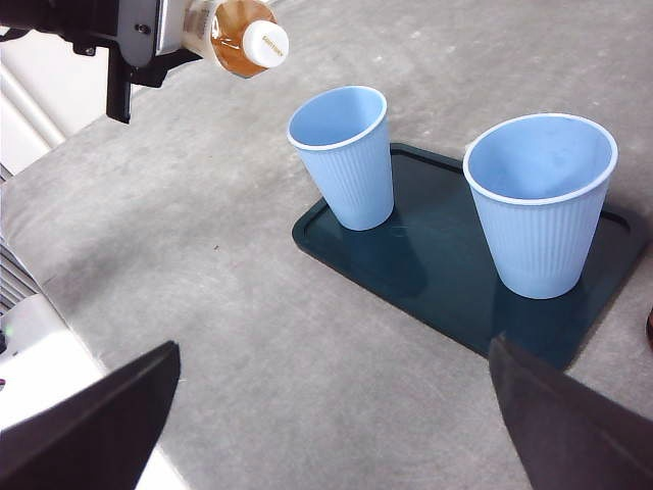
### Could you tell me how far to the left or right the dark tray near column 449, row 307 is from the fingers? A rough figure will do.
right 0.09 meters

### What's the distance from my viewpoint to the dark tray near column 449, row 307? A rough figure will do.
about 0.35 meters

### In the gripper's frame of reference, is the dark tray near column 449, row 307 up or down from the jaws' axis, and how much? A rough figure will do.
down 0.10 meters

